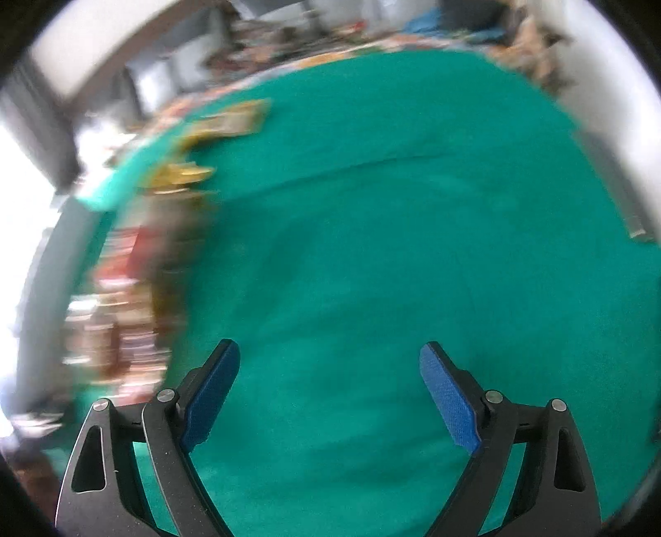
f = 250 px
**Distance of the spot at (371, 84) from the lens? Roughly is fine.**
The depth is 28cm.

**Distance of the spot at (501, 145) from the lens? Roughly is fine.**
The depth is 18cm.

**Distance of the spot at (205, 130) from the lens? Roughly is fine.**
The depth is 29cm.

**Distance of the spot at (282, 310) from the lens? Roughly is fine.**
The depth is 16cm.

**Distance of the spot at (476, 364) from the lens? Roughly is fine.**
The depth is 12cm.

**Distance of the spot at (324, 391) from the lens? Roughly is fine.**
The depth is 13cm.

